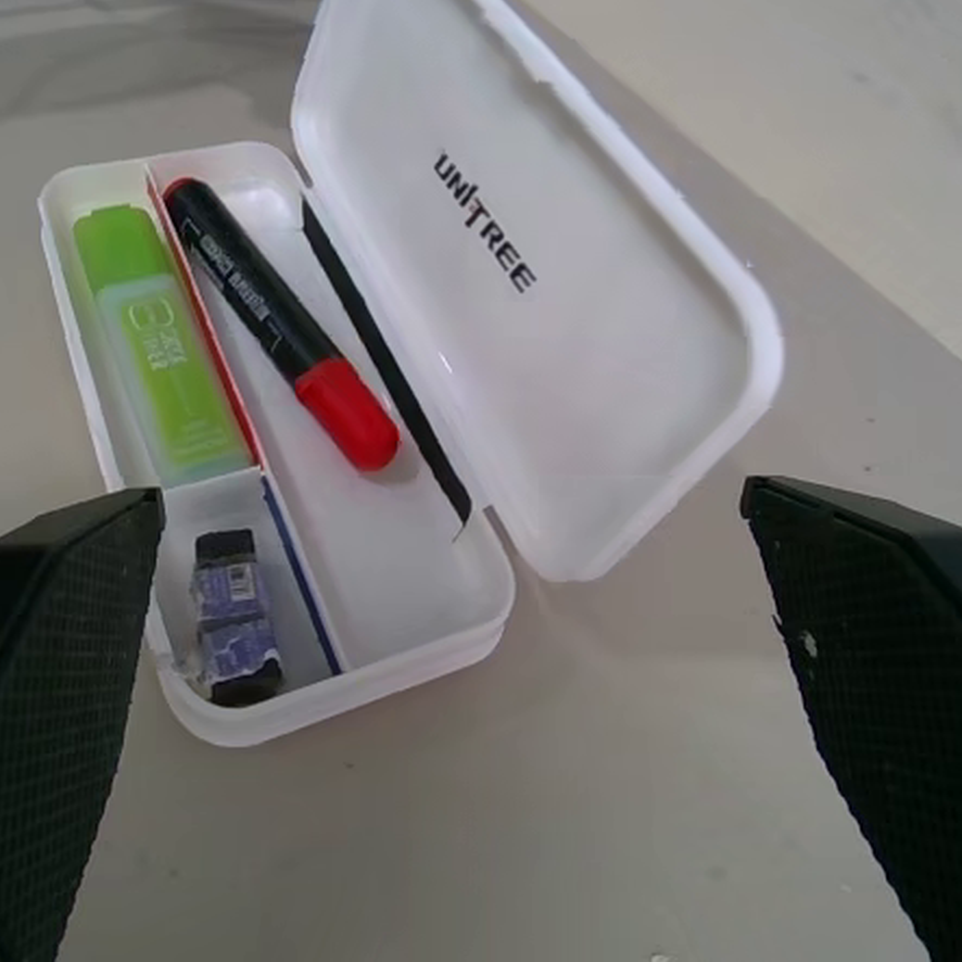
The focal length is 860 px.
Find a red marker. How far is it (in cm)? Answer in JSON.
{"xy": [328, 387], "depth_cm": 25.7}
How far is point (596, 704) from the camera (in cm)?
21.5
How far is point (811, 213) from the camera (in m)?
0.372
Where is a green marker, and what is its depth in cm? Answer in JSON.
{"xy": [194, 439], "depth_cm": 24.4}
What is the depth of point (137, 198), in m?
0.312
